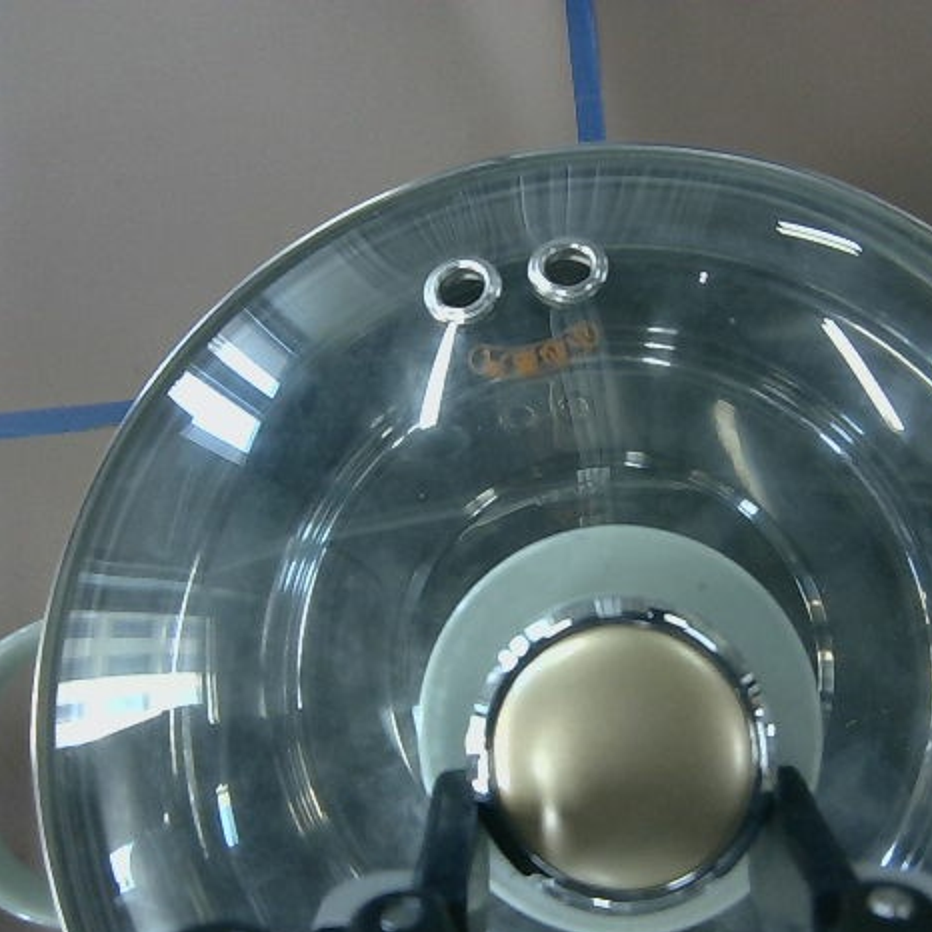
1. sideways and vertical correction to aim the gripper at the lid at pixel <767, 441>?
0.037 meters to the right, then 0.063 meters up
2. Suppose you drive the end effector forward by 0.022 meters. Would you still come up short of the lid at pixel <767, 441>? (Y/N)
Y
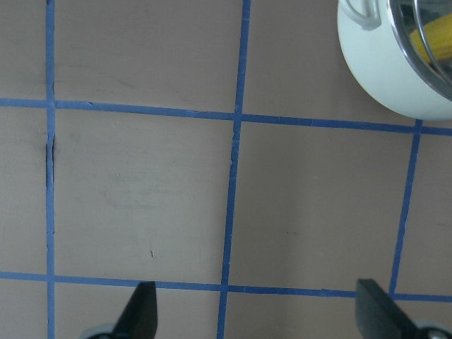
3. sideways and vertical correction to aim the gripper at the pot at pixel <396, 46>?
0.143 meters to the right, then 0.156 meters up
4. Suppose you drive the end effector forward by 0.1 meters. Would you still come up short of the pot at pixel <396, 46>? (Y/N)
Y
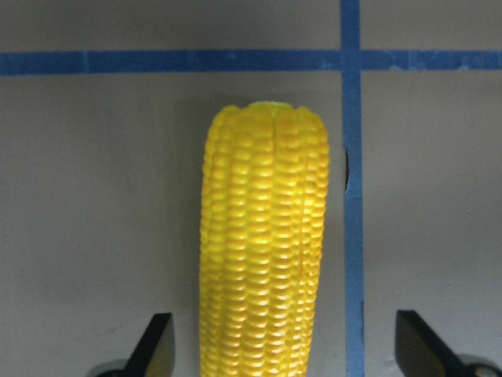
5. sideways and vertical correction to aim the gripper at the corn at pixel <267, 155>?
0.007 meters to the left, then 0.073 meters up
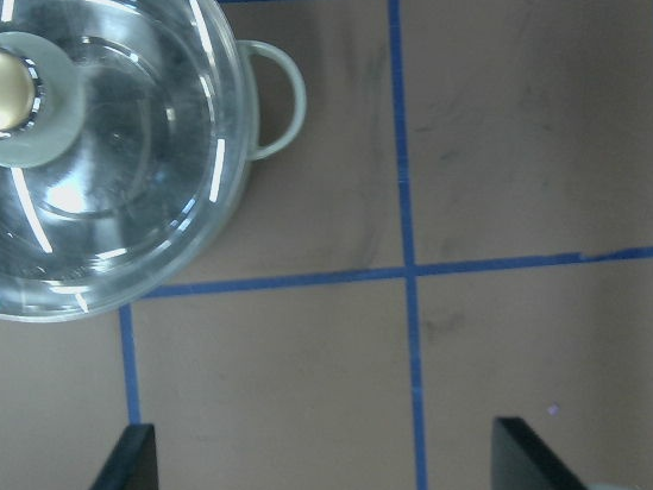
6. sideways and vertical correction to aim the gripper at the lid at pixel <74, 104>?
0.134 meters to the left, then 0.116 meters up
